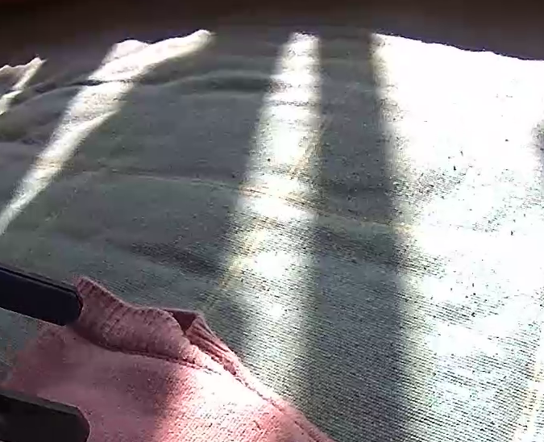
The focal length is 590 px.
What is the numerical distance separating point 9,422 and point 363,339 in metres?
0.16

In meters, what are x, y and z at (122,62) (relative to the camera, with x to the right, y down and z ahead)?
(-0.144, -0.154, 0.551)

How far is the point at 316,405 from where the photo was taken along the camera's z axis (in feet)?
0.80

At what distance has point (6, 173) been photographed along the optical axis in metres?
0.46

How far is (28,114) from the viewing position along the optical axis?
53.2 centimetres

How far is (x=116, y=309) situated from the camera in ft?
0.85

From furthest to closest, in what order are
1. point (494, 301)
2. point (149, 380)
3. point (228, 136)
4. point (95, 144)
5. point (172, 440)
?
point (95, 144), point (228, 136), point (494, 301), point (149, 380), point (172, 440)

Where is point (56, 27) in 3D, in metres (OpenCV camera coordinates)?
(-0.272, -0.251, 0.699)

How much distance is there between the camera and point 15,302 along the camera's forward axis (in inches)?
9.43

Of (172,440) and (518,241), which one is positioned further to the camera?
(518,241)

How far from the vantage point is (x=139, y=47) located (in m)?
0.57

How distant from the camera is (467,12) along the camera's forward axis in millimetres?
460

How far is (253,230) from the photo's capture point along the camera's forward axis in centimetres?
32.7

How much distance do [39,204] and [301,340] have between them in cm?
24.0

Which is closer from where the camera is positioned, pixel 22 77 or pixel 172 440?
pixel 172 440

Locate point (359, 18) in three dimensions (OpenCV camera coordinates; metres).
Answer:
(0.069, -0.174, 0.486)

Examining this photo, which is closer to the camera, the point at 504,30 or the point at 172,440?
the point at 172,440

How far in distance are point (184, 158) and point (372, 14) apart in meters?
0.21

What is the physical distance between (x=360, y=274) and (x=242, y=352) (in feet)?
0.23

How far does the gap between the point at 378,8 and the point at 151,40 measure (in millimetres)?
218

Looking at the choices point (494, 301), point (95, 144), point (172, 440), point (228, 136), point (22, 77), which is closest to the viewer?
point (172, 440)

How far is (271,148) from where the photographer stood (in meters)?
0.38

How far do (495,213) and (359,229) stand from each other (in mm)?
72
